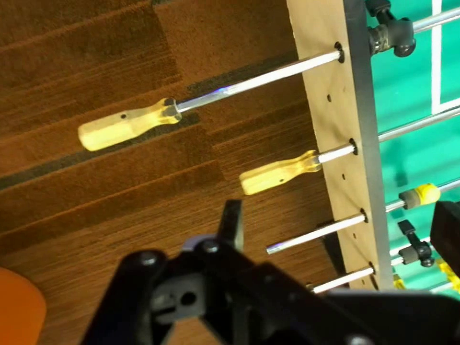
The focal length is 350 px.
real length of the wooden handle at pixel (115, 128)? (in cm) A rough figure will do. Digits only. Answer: 12
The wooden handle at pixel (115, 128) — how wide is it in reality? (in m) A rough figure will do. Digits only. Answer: 0.03
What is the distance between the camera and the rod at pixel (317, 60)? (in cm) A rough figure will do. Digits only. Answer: 48
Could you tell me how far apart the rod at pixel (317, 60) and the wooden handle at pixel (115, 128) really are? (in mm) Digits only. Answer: 277
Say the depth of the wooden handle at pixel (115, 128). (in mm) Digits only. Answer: 426
